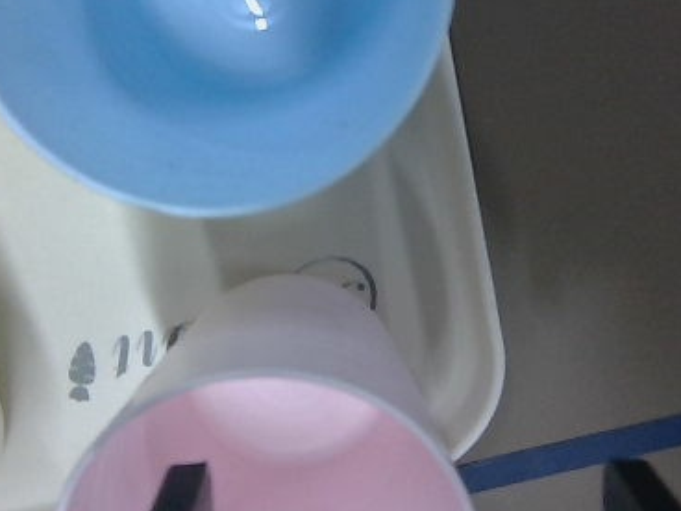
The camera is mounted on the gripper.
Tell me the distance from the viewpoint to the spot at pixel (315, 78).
0.216 meters
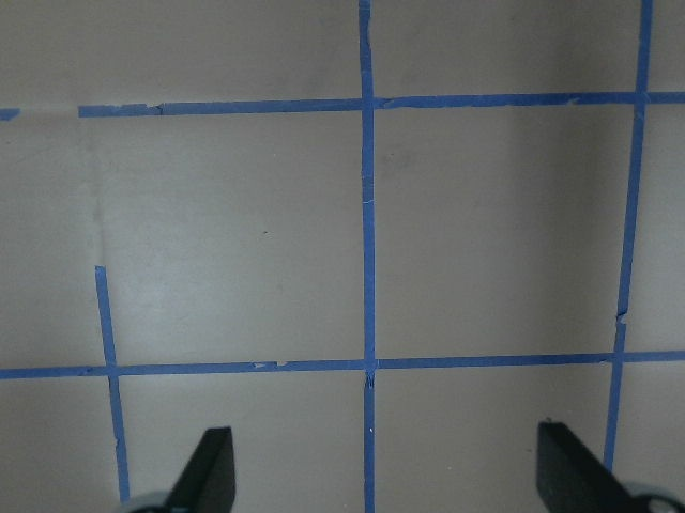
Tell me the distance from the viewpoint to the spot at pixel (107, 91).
0.423 meters
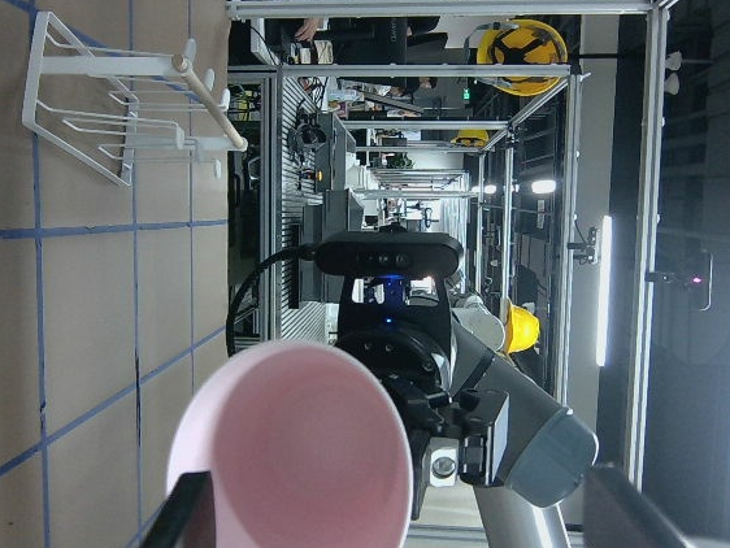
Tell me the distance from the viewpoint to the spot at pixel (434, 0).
1.107 meters
